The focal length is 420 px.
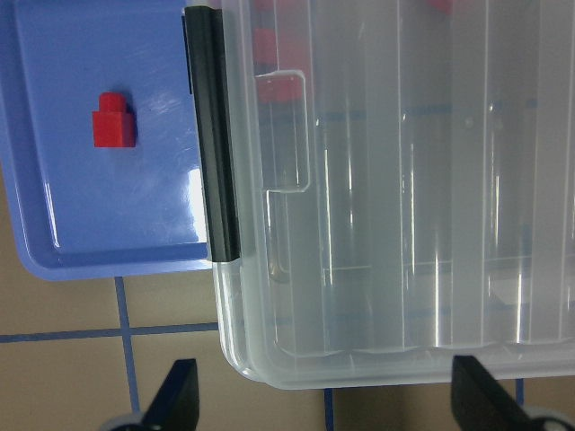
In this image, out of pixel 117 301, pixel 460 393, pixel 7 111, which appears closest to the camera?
pixel 460 393

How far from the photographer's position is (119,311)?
492 mm

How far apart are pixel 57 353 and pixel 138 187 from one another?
0.229 m

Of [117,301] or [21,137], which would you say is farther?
[117,301]

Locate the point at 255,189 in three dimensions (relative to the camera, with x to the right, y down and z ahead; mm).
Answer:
(-25, -20, 298)

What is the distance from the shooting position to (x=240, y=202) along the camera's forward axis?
0.298m

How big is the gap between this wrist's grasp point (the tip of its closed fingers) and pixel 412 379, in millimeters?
182

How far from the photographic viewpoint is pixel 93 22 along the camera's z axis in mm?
438

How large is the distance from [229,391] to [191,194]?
0.802 feet

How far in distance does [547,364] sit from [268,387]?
0.312 metres

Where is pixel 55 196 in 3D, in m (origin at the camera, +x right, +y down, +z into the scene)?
(-0.264, -0.024, 0.468)

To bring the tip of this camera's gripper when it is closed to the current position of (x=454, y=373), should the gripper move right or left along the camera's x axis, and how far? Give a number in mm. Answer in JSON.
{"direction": "right", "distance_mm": 44}

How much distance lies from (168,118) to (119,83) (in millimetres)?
63

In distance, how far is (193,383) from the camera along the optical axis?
0.141 meters

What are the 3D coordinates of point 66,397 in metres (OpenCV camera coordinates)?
(-0.274, 0.222, 0.511)

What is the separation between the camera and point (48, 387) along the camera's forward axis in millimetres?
509

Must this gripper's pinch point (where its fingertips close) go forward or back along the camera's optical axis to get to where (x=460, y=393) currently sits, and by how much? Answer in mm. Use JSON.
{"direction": "back", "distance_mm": 22}

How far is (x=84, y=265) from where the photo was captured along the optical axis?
0.458 m

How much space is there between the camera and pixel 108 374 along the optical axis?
0.506 metres

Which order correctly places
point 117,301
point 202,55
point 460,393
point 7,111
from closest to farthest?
point 460,393 < point 202,55 < point 7,111 < point 117,301

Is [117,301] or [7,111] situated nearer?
[7,111]

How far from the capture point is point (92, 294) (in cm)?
48.8

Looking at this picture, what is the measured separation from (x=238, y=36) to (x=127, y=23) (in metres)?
0.225

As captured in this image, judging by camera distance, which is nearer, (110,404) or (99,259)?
(99,259)

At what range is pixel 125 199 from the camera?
1.538 ft

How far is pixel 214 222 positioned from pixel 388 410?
0.366 m

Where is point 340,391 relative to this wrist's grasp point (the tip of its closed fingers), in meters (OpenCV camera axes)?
(0.050, 0.156, 0.350)
